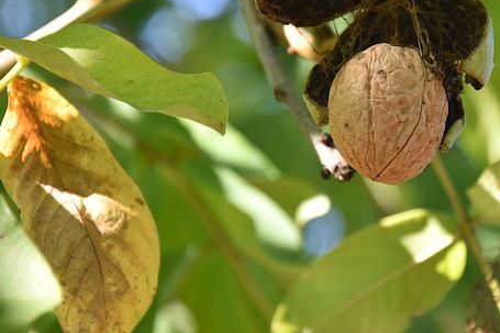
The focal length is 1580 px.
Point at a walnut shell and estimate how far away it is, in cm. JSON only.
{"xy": [387, 113], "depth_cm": 42.0}
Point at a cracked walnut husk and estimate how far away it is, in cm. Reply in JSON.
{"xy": [380, 19], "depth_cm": 46.5}
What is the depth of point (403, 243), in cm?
50.7
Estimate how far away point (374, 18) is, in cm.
46.5
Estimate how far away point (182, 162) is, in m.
0.545
